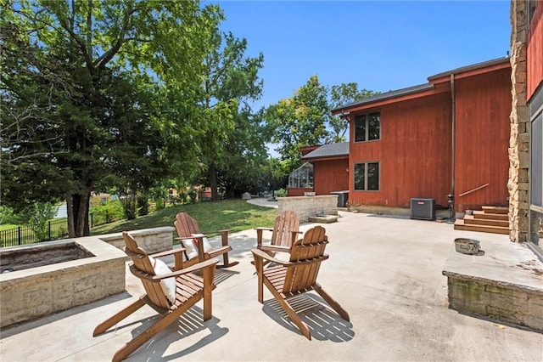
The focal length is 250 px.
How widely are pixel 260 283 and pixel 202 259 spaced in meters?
1.04

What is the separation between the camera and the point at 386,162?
11.1m

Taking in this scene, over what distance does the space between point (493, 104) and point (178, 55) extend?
10.7 metres

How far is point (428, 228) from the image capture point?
25.8 feet

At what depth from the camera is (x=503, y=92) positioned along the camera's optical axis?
804 centimetres

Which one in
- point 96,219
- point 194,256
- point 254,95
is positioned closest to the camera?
point 194,256

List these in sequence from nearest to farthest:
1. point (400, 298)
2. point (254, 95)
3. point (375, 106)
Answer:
point (400, 298) → point (375, 106) → point (254, 95)

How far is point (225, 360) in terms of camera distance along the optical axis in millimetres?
1998

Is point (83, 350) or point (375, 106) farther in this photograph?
point (375, 106)

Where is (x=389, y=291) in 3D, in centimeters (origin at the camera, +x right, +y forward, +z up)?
(154, 329, -145)

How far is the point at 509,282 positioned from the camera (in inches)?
101

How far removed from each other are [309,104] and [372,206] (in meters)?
21.4

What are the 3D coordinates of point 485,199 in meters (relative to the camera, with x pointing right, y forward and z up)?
(7.05, 8.28, -0.60)

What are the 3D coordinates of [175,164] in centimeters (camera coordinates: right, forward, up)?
(-348, 910, 60)

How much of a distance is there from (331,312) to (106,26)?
456 inches

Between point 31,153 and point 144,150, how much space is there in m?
3.01

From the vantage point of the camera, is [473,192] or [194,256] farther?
[473,192]

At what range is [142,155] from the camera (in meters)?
9.12

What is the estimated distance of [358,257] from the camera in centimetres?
483

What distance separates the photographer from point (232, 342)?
2.24m

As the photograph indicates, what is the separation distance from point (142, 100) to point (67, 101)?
7.09 ft

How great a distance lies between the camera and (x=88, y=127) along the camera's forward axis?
7.30 metres

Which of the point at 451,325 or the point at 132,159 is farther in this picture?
the point at 132,159
